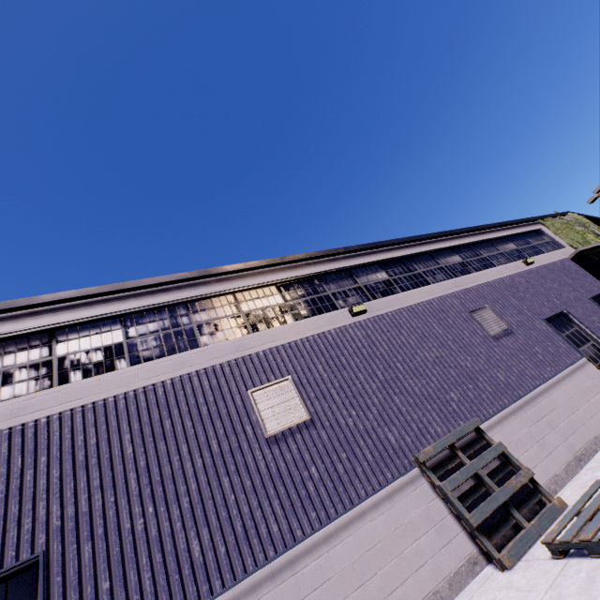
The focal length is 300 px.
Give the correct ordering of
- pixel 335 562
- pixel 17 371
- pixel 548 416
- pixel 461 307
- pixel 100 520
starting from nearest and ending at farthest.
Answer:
pixel 100 520 → pixel 335 562 → pixel 17 371 → pixel 548 416 → pixel 461 307

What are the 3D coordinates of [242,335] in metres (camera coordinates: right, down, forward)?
(-1.40, 0.85, 7.27)

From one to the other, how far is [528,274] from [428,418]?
8.80m

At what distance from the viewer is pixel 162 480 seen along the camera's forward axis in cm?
494

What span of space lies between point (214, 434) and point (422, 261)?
911cm

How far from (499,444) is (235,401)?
558 cm

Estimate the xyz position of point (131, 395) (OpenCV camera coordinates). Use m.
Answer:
(-3.19, 1.80, 5.68)

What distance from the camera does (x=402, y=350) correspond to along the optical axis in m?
7.90

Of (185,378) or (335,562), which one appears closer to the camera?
(335,562)

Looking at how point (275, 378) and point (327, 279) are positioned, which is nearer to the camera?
point (275, 378)

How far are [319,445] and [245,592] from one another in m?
2.36

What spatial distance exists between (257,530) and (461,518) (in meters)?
3.55

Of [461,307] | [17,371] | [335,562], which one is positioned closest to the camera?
[335,562]

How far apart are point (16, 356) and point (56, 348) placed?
2.08ft

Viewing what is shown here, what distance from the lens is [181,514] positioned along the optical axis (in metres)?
4.71

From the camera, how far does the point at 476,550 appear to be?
5297mm

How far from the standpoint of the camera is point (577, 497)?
18.6ft

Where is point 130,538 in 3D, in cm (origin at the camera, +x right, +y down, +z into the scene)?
(-248, 350, 440)

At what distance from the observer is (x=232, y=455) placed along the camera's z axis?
213 inches

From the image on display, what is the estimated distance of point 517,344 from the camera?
356 inches

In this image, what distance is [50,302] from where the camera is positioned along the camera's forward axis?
254 inches

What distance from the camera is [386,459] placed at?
19.6 feet
